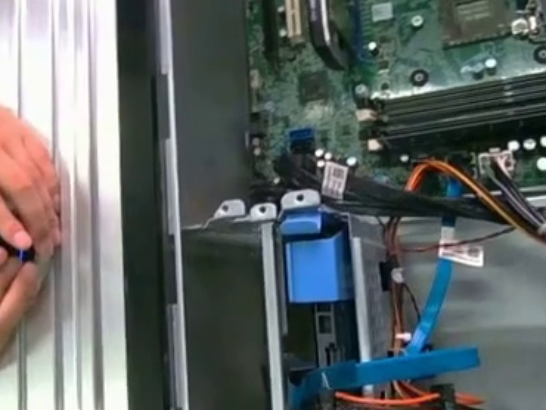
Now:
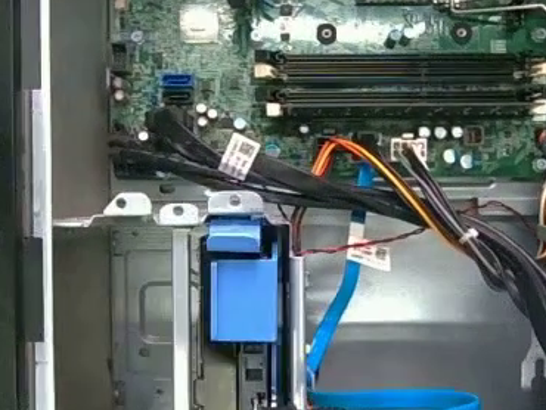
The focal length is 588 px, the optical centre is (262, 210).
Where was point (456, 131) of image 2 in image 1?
[545, 141]
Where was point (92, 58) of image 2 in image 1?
[228, 124]
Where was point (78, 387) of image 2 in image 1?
[229, 371]
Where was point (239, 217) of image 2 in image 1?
[308, 211]
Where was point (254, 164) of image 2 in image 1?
[348, 184]
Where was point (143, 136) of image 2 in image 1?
[277, 180]
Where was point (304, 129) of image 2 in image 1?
[405, 158]
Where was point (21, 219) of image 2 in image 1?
[160, 223]
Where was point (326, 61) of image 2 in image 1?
[420, 99]
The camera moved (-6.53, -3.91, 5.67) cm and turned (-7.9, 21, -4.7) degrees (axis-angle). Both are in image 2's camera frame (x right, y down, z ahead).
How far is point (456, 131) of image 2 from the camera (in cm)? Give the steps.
Match in image 1: (545, 141)
Lens distortion: small
Corrected for the turn = (545, 141) rotated by (7.9, -21, 4.7) degrees = (321, 81)
Parallax in x = 321 - 456 = -135 px
Pixels from centre = 321 - 262 = 59 px
Depth = (focal length × move right - pixels from centre × move ahead) / parallax = (588 × (-6.53) - 59 × 5.67) / (-135) = (-3839.64 - 334.53) / (-135) = -4174.17 / (-135) = 30.9 cm
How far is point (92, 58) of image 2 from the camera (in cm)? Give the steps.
Match in image 1: (228, 124)
Lens distortion: small
Corrected for the turn = (228, 124) rotated by (7.9, -21, 4.7) degrees = (3, 13)
Parallax in x = 3 - 92 = -89 px
Pixels from centre = 3 - 262 = -259 px
Depth = (focal length × move right - pixels from centre × move ahead) / parallax = (588 × (-6.53) - (-259) × 5.67) / (-89) = (-3839.64 - (-1468.53)) / (-89) = -2371.11 / (-89) = 26.6 cm
